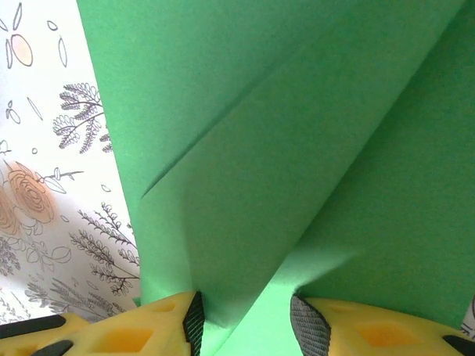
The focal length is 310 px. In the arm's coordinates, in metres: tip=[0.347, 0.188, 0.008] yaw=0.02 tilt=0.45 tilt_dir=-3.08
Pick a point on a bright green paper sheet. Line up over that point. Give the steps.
Bright green paper sheet: pixel (244, 106)
Going straight down, the gripper lands at: (256, 303)
Error right in the picture ≈ -0.002 m
Error up in the picture ≈ 0.060 m
Picture right, in the arm's axes = (cos(yaw), sin(yaw)) = (cos(0.02), sin(0.02)) = (1.000, 0.020)
Picture up, in the arm's axes = (-sin(yaw), cos(yaw)) = (-0.020, 1.000)
Move = error right × picture right + error up × picture up = -0.002 × (1.000, 0.020) + 0.060 × (-0.020, 1.000) = (-0.003, 0.060) m
Target = tip + move = (0.347, 0.188) + (-0.003, 0.060) = (0.344, 0.248) m
Length of the move = √((-0.003)² + 0.060²) = 0.060 m
Lined up before moving (within 0.02 m)? 0.060 ≥ 0.02, so no
